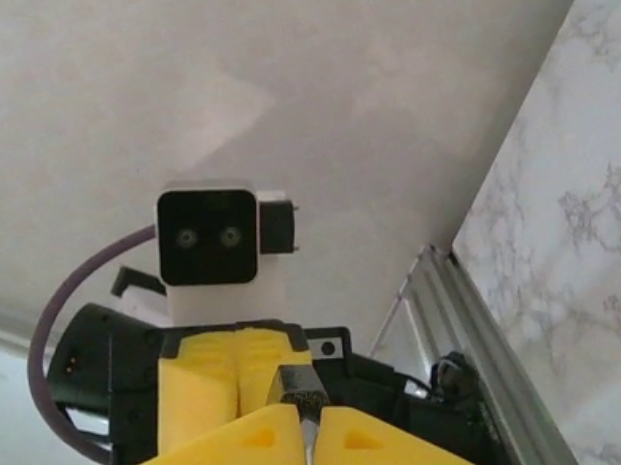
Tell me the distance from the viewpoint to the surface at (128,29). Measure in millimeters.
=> ~655 millimeters
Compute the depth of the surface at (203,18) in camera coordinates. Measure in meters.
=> ~0.653 meters
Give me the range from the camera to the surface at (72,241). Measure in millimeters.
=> ~749 millimeters
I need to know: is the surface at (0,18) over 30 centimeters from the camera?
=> yes
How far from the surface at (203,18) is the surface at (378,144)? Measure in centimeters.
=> ~23.6 centimeters
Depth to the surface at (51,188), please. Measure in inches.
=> ~28.5 inches
